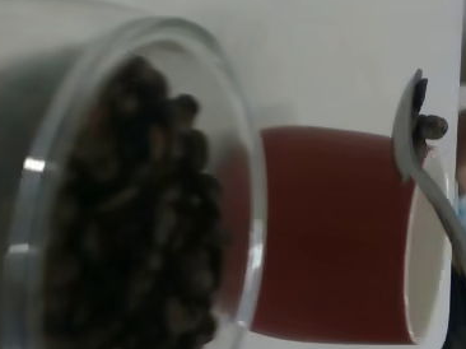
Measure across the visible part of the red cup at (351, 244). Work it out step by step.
Physical size ≈ 8.5 cm
Endpoints: (346, 342), (358, 133)
Apparent size = √((358 - 346)² + (342 - 133)²) = 209 px
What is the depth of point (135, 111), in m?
0.153
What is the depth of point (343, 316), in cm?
29.6
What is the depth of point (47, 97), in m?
0.129
